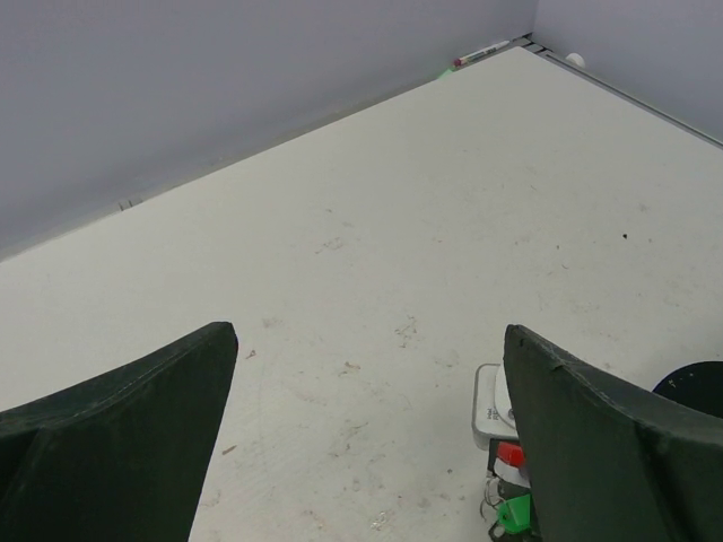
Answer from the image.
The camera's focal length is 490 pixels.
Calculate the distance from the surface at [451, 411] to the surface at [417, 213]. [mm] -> 253
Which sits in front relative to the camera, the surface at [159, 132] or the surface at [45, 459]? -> surface at [45, 459]
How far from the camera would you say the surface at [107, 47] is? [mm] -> 545
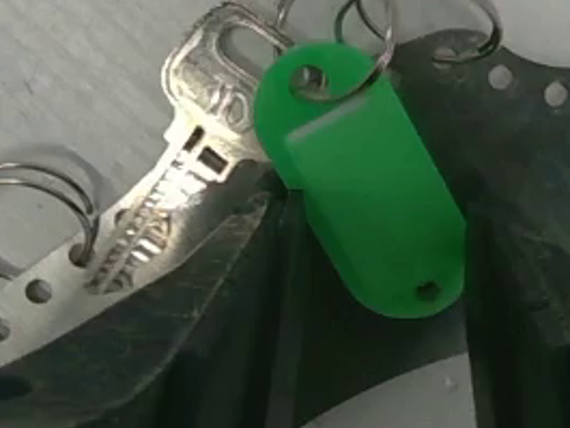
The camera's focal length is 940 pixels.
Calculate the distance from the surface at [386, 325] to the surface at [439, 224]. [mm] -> 24
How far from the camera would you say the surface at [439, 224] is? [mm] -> 142
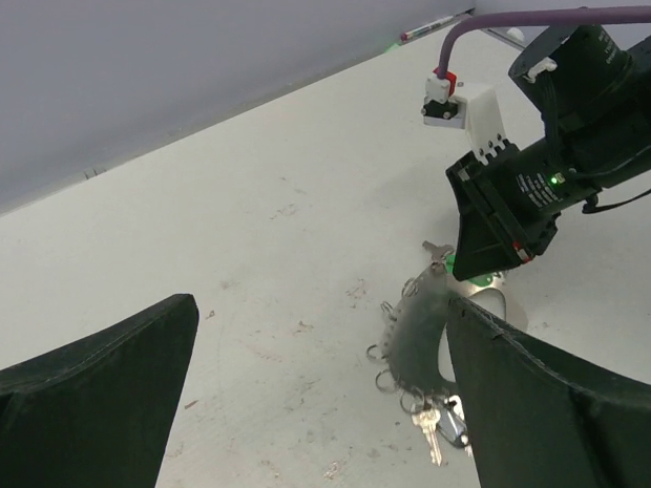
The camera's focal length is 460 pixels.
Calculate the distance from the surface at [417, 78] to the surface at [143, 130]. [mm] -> 428
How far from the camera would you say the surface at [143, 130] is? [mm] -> 665
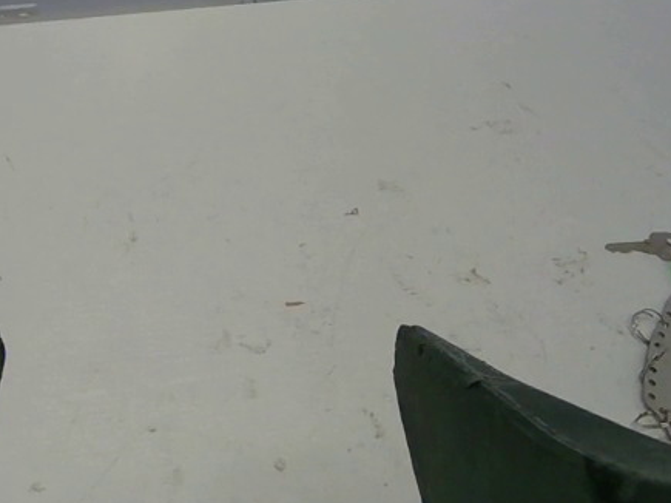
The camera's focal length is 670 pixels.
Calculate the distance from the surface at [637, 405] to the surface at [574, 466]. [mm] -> 386
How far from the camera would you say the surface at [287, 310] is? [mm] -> 441
